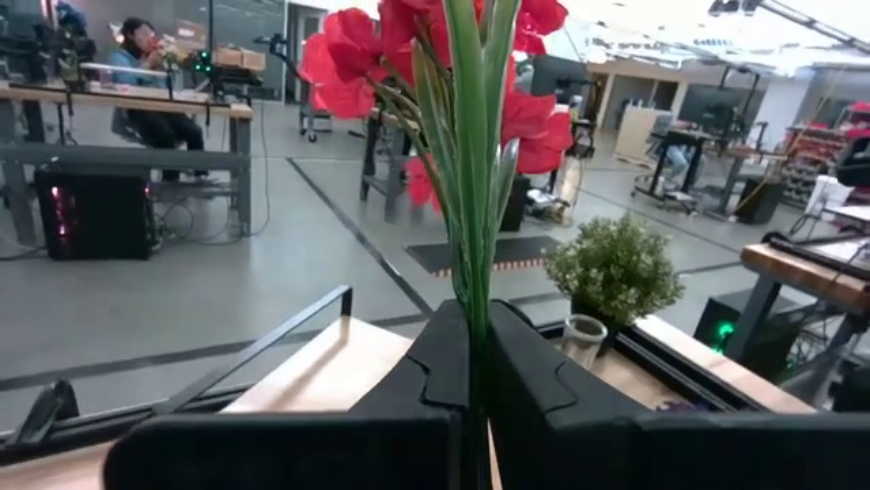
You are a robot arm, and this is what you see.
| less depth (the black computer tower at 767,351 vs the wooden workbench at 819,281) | the wooden workbench |
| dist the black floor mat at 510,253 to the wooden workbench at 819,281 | 220.6 centimeters |
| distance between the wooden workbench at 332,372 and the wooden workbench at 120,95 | 281.5 centimeters |
